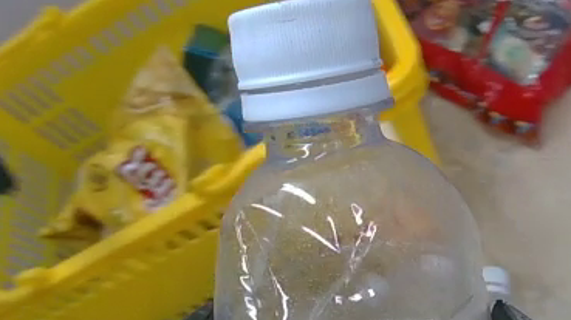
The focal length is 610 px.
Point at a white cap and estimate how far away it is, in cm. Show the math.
Location: (305, 53)
Edge pixels: (236, 70), (378, 44)
Apparent size = sqrt((378 - 236)^2 + (70 - 44)^2) = 144 px
Physical size ≈ 2.8 cm
Depth = focal length * physical size / apparent size = 610 * 2.8 / 144 = 11.9 cm
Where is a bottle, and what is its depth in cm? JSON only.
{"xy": [353, 302], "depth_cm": 11.5}
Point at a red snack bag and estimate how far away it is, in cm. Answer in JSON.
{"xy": [519, 30], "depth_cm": 58.9}
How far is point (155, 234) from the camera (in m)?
0.395
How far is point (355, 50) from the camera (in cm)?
11.7
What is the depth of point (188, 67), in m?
0.587
